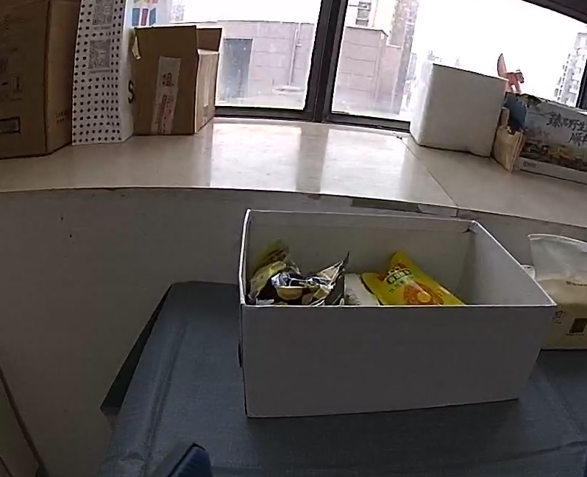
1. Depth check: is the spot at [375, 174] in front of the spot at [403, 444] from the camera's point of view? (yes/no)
No
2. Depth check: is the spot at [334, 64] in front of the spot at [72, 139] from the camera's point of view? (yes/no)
No
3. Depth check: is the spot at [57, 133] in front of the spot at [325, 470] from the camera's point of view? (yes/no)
No
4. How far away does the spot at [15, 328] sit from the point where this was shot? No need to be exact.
Depth: 26 inches.
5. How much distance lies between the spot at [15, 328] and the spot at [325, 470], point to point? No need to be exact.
My estimate is 24 inches.
